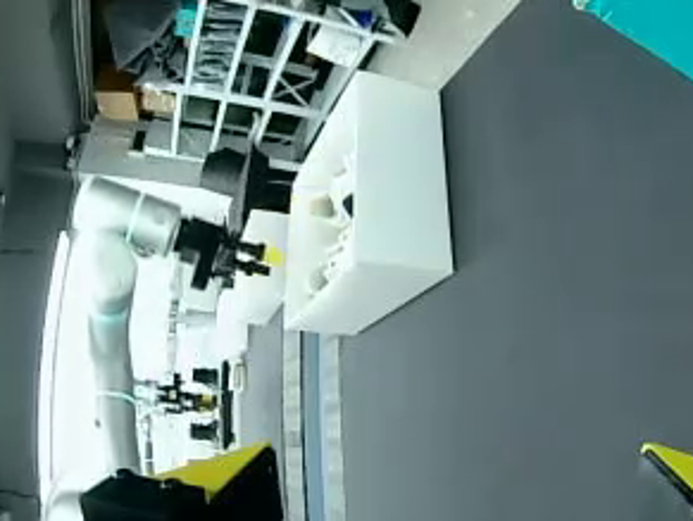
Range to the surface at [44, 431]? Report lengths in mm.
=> 3888 millimeters
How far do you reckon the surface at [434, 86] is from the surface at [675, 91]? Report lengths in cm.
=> 243.4 centimeters
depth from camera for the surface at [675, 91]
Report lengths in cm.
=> 33.1 centimeters
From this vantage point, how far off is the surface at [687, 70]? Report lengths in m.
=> 0.275 meters
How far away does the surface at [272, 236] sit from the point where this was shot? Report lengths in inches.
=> 67.7 inches
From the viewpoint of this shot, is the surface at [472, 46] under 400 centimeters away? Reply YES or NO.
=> YES
